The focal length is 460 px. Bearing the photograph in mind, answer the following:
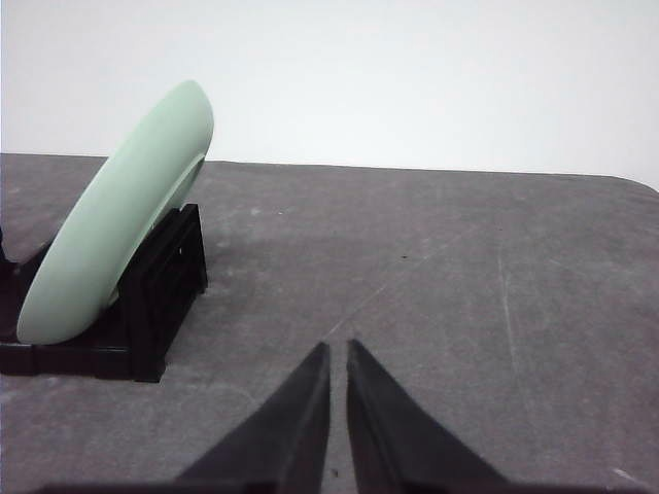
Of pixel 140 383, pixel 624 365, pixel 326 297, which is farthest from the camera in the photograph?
pixel 326 297

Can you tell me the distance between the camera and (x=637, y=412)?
29.3cm

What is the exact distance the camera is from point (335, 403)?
0.290 m

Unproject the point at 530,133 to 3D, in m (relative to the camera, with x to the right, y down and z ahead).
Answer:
(0.284, -0.166, 0.691)

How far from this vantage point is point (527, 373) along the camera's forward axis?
1.054ft

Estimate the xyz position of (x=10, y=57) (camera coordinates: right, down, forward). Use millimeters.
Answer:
(-467, -269, 662)

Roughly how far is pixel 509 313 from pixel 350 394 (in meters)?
0.313

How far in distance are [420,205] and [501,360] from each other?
11.21 inches

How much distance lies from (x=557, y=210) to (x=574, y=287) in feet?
0.623

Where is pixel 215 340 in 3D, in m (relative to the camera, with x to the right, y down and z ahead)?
(-0.090, 0.069, 0.342)

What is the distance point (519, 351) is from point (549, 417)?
61mm

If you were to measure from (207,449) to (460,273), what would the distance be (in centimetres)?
27.4

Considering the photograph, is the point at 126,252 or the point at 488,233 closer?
the point at 126,252

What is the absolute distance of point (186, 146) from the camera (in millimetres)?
263

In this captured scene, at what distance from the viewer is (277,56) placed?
0.657 meters

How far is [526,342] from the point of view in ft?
1.153

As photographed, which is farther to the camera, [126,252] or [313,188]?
[313,188]

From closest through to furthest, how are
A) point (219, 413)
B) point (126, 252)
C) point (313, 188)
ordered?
point (126, 252) → point (219, 413) → point (313, 188)

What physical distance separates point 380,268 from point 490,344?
5.14 inches

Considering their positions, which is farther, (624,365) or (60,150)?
(60,150)

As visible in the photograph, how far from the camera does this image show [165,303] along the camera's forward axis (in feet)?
1.059

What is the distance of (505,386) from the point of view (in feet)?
1.015

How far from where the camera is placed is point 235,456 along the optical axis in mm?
73
